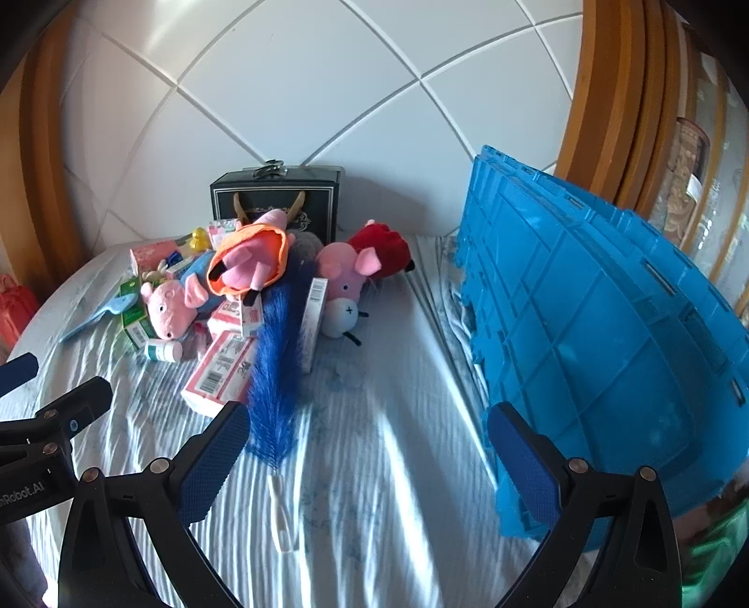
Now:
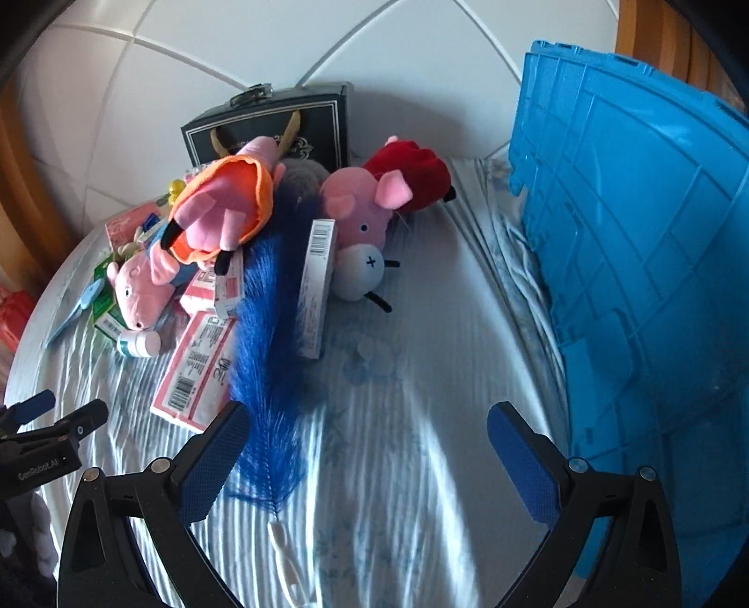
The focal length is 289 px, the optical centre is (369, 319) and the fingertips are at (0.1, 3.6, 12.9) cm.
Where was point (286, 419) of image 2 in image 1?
[287, 406]
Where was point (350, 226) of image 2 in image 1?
[336, 285]
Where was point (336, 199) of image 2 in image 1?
[328, 265]
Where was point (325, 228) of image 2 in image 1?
[321, 284]
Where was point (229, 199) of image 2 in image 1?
[260, 255]
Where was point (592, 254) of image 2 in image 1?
[490, 303]
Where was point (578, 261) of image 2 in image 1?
[484, 309]
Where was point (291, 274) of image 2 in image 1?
[296, 312]
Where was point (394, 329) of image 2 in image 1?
[362, 357]
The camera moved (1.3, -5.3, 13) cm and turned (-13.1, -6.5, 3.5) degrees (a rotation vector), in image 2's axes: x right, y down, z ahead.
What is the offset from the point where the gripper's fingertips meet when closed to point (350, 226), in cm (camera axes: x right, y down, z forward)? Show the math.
Same point in image 1: (336, 285)
Lens distortion: small
Corrected for the turn = (336, 285) rotated by (13.1, 6.5, -3.5) degrees = (364, 217)
Disparity in x = 364 - 350 = 14 px
Pixels from centre = 364 - 369 = -5 px
Depth = (focal length × move right - pixels from centre × move ahead) / disparity = (289 × 1.3 - (-5) × 13) / 14 = (375.7 - (-65)) / 14 = 440.7 / 14 = 31.5 cm
Right of the camera ≈ -2.1 cm
Down from the camera ≈ -10.6 cm
Offset = (right, down, depth) - fingertips = (-2.1, -10.6, 31.5) - (0.1, 3.6, 12.9) = (-2.2, -14.2, 18.6) cm
Is that point where the fingertips would close? no
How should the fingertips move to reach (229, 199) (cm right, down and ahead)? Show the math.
Same point in image 1: (260, 255)
Lens distortion: too large to triangulate
Depth ≈ 22.3 cm
Right of the camera ≈ -12.6 cm
Down from the camera ≈ -10.8 cm
Offset = (right, down, depth) - fingertips = (-12.6, -10.8, 22.3) - (0.1, 3.6, 12.9) = (-12.7, -14.4, 9.4) cm
Is that point where the fingertips would close? no
